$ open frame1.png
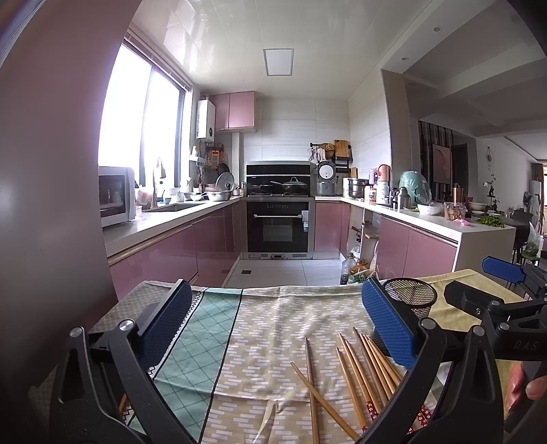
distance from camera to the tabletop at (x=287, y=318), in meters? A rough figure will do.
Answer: 0.3
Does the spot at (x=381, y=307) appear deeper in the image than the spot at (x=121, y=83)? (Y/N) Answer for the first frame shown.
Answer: N
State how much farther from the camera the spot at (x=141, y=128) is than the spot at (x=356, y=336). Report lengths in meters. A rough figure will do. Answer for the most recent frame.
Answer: 1.2
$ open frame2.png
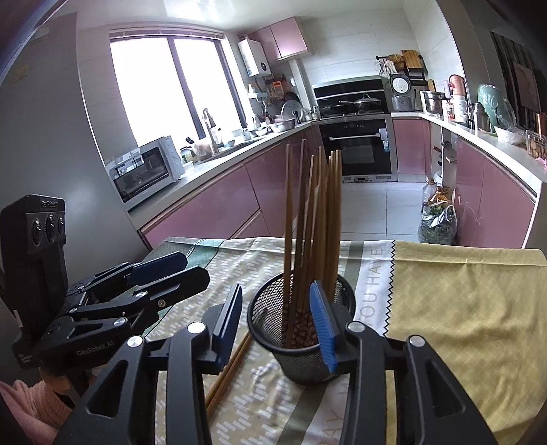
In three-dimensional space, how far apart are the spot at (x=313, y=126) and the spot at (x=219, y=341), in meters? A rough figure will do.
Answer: 2.5
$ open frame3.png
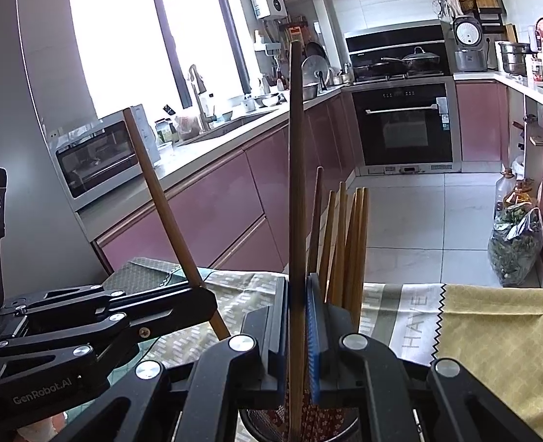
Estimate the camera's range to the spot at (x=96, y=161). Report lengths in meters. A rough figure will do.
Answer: 0.9
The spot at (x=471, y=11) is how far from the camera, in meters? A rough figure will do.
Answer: 1.6
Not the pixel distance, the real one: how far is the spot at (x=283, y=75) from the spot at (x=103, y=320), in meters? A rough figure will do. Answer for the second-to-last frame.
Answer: 3.1
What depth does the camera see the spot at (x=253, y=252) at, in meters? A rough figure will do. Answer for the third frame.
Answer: 1.3
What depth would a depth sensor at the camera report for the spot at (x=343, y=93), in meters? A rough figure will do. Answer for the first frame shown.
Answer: 2.5
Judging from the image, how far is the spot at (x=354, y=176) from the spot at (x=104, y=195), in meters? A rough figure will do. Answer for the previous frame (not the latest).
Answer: 2.4
